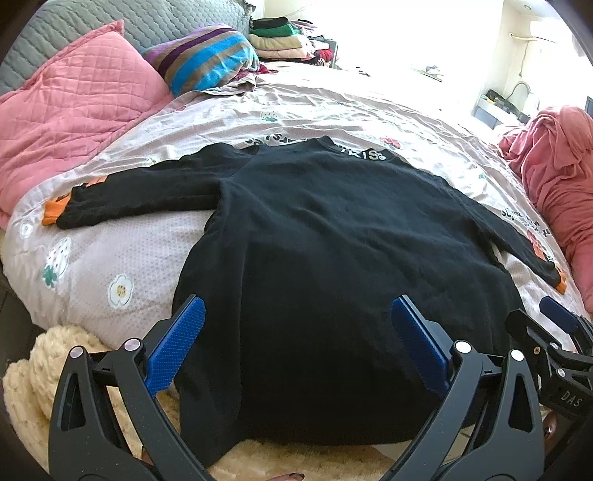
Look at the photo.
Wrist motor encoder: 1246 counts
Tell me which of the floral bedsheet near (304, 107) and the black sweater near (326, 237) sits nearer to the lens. The black sweater
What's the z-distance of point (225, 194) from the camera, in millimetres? 237 mm
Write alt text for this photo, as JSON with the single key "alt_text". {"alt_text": "A robot gripper's view of a dark long-sleeved top spread out on a bed, with pillows and a stack of folded clothes behind it."}
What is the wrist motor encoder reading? 1246 counts
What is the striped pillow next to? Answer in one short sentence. The striped pillow is next to a pink quilted cushion.
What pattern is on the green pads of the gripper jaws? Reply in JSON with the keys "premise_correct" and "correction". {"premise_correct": false, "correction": "The pads on the gripper jaws are blue, not green, and the left one has a fine textured surface."}
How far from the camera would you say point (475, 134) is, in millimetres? 830 mm
